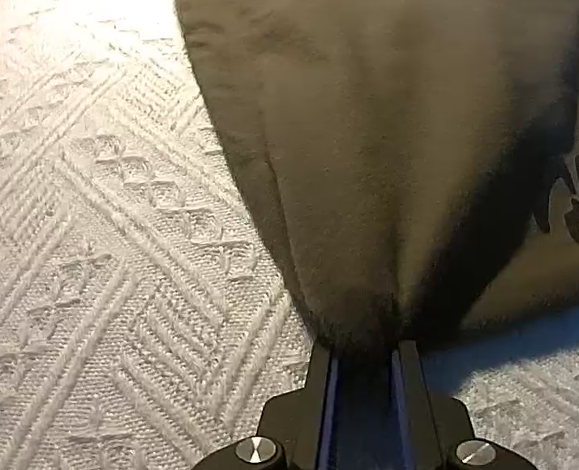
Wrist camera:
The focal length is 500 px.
> distance from point (333, 351) to point (374, 122), in inches? Round it.
4 inches
> distance from point (429, 230) to point (219, 85), in inches? Round it.
4 inches
> distance from point (33, 60) to point (362, 457), in inches? Round it.
9 inches
> Depth check: which is nearer the camera, point (374, 122) or point (362, 457)?
Point (362, 457)
> So how much further back is point (33, 60) than point (333, 351), then, in inches? Round it.
4 inches
> I want to know how far point (193, 161) is from the camera. [inches] Round it.
7 inches
